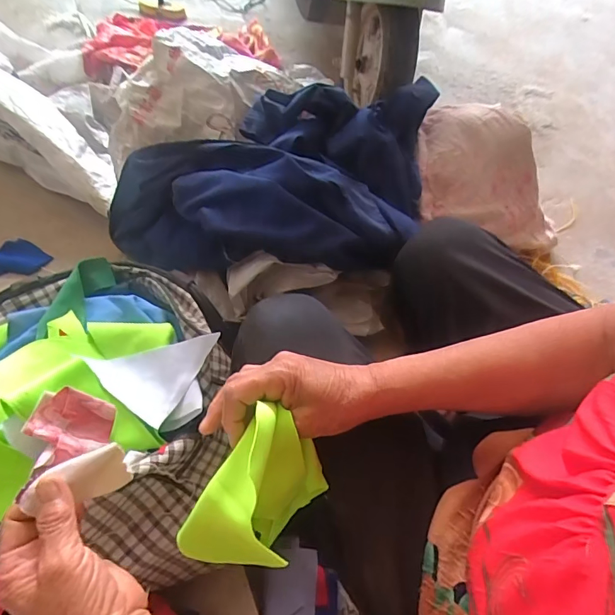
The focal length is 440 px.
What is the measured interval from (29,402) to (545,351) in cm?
47.9

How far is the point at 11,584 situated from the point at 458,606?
0.289 meters

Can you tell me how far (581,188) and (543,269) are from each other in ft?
1.127

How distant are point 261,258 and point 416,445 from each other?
433mm

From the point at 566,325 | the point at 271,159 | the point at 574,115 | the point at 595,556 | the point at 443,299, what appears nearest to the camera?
the point at 595,556

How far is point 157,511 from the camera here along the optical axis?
0.493 meters

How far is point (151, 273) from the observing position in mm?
614

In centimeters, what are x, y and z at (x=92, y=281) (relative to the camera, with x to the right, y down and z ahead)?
(-29.2, -3.6, 59.5)

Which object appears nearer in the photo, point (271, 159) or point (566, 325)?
point (566, 325)

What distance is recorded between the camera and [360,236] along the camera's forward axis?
2.273ft

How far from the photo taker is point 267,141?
80.7 centimetres

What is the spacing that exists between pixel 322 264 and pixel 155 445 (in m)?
0.380

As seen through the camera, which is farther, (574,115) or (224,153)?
(574,115)

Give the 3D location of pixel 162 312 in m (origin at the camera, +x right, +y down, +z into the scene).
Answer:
(-0.193, 0.007, 0.581)

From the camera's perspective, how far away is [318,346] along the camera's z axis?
0.421m

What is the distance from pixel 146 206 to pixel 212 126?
0.198 metres

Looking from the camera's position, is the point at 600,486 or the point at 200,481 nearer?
the point at 600,486

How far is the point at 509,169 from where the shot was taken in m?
0.858

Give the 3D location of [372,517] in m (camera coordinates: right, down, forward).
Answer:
(0.051, 0.167, 0.347)

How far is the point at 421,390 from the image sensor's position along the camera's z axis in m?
0.338

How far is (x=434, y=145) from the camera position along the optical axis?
838 mm

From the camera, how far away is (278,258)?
721 mm

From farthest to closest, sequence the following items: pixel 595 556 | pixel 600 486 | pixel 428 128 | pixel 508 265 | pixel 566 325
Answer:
1. pixel 428 128
2. pixel 508 265
3. pixel 566 325
4. pixel 600 486
5. pixel 595 556
